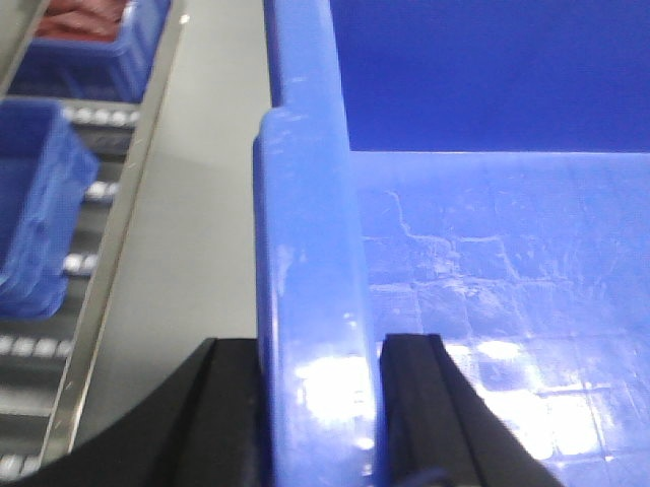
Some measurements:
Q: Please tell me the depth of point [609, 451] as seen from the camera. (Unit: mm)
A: 291 mm
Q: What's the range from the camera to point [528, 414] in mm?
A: 274 mm
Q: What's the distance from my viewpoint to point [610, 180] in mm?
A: 348 mm
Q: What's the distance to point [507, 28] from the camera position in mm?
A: 268 mm
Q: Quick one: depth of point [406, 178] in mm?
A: 307 mm
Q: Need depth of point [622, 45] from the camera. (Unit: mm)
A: 285 mm
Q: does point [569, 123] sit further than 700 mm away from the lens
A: No
